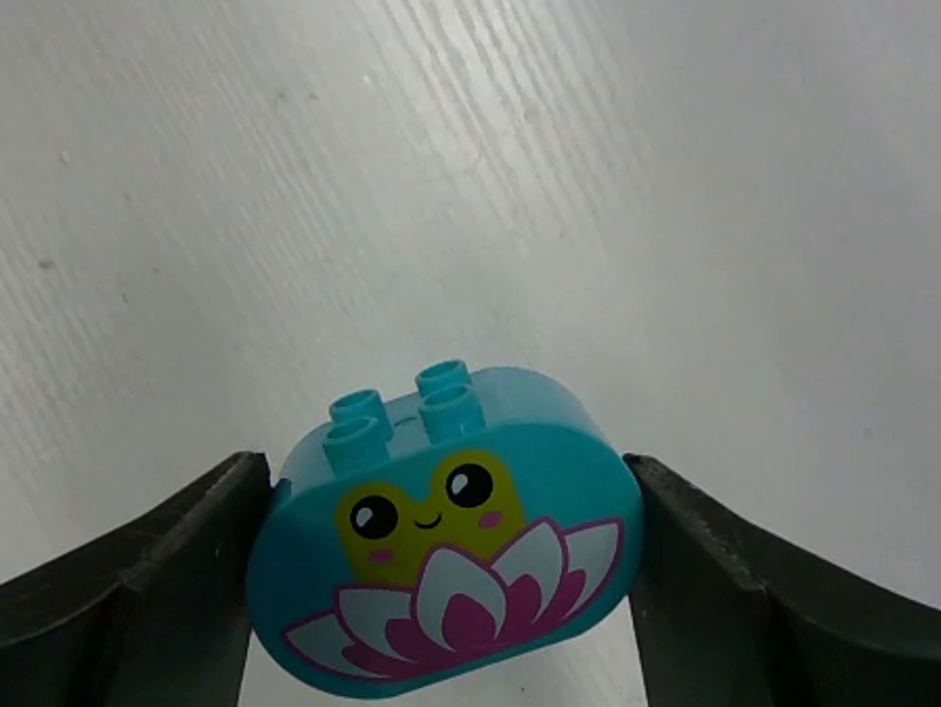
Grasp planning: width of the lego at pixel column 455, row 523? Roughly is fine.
6 cm

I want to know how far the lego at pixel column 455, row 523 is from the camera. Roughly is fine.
12 cm

